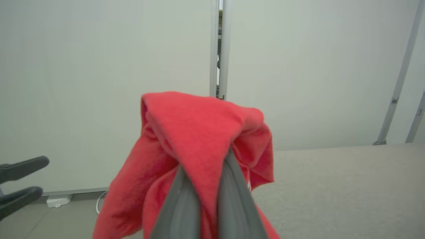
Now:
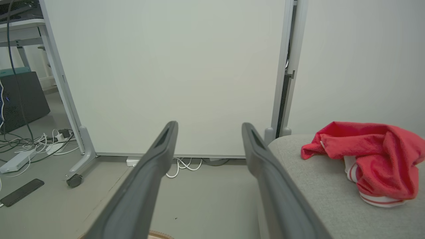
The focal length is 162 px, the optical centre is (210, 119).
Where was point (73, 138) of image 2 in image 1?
out of view
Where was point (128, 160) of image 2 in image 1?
[48, 201]
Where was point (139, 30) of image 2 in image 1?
[57, 52]
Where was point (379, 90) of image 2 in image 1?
[293, 109]
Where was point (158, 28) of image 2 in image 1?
[81, 52]
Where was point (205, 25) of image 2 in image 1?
[134, 51]
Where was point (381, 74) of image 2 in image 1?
[293, 97]
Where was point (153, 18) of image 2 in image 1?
[74, 41]
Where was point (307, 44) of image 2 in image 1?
[232, 73]
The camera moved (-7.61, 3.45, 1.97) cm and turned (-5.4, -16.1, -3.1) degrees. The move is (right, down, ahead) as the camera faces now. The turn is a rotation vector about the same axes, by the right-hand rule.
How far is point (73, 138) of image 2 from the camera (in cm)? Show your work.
Match in image 1: out of view, so can't triangulate
Depth by eye ≈ 119.1 cm
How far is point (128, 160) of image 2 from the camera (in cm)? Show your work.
Match in image 1: (48, 201)
Lens distortion: too large to triangulate
Depth by eye ≈ 90.8 cm
